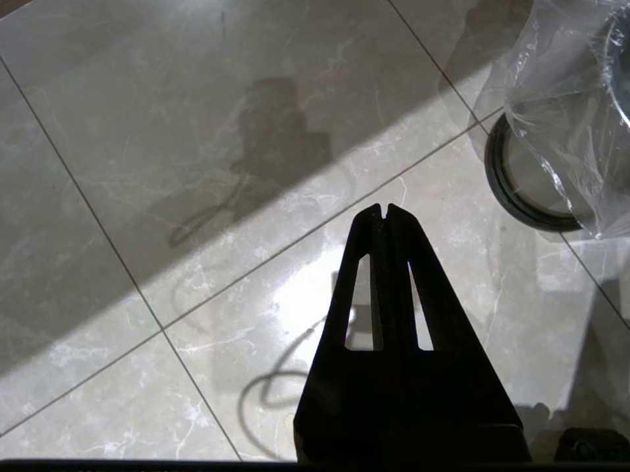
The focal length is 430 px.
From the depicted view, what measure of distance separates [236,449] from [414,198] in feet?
1.565

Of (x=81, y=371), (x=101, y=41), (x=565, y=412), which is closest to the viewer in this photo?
(x=565, y=412)

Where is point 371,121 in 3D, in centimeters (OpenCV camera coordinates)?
(9.5, -19.2, 71.3)

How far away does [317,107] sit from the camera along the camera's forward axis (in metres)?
0.724

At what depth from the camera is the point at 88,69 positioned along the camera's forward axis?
764 millimetres

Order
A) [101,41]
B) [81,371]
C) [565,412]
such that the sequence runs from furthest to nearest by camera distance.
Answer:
[101,41] > [81,371] > [565,412]

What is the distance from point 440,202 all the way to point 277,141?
0.944 feet

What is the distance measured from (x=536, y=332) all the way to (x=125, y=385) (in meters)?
0.649

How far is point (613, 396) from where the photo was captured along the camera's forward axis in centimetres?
61.5

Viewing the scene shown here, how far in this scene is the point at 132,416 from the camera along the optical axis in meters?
0.672

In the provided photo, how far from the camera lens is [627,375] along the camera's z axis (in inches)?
24.32

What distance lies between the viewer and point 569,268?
2.127ft

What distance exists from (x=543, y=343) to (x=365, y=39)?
1.925ft

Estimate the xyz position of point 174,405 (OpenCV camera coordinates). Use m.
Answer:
(-0.215, 0.262, 0.667)

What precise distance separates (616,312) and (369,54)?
58.8 cm

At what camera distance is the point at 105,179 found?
0.728 meters

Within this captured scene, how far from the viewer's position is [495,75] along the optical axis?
0.709 metres

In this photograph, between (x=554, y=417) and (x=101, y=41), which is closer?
(x=554, y=417)

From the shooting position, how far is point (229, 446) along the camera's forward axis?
2.130 feet

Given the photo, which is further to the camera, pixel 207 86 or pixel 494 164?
pixel 207 86

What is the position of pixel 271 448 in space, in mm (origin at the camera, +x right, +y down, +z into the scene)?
(-65, 322, 643)

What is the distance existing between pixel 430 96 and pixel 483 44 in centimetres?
13.4

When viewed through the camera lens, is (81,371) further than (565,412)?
Yes
